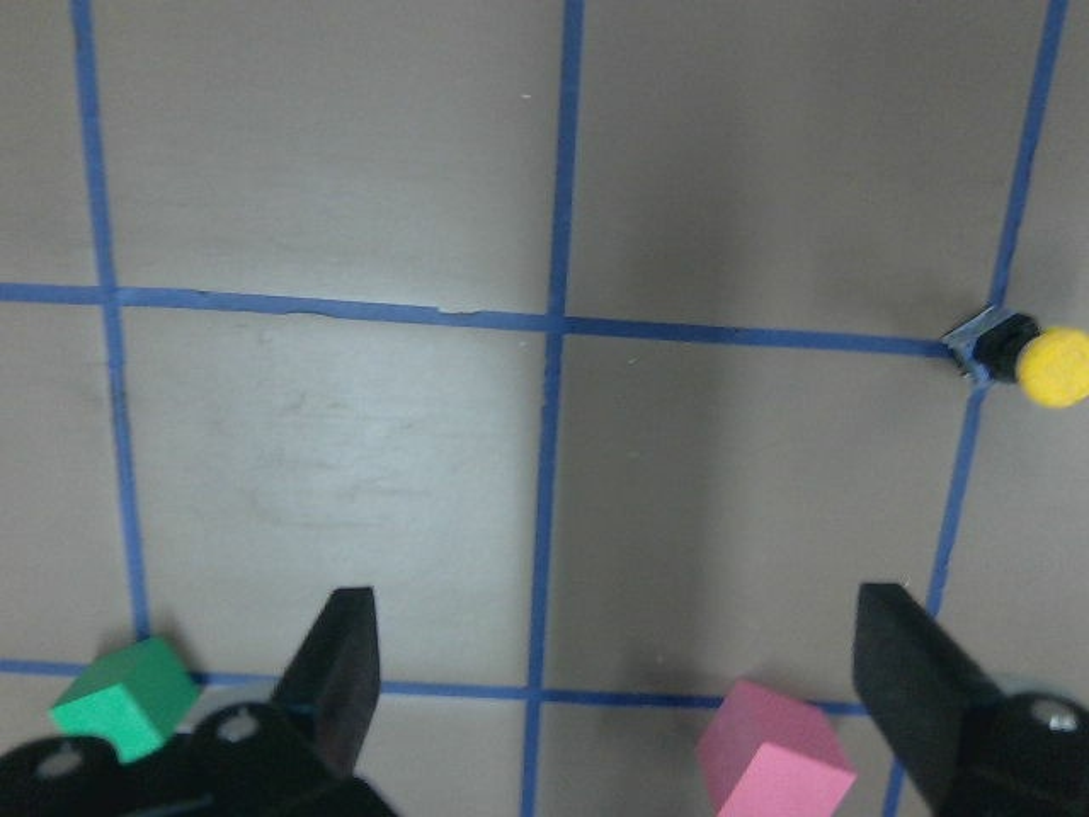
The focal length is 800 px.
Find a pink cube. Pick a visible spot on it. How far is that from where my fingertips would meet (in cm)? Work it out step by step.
Where the fingertips would meet: at (615, 598), depth ≈ 15.9 cm
Pink cube: at (773, 761), depth ≈ 44.6 cm
Forward = object depth - fingertip depth = 44.6 - 15.9 = 28.7 cm
Right of the fingertips ≈ 10.9 cm
Down from the fingertips ≈ 16.1 cm
Straight-line distance = √(forward² + right² + down²) = √(28.7² + 10.9² + 16.1²) = 34.7 cm
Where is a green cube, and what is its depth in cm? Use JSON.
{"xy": [130, 698], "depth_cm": 44.1}
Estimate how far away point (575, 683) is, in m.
0.497
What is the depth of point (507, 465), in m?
0.457
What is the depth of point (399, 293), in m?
0.429
